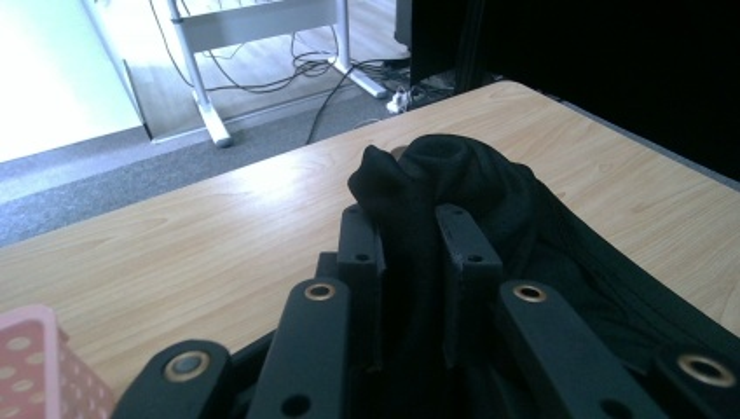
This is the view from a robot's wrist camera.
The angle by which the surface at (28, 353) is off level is 84 deg.
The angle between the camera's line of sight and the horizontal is 44 deg.
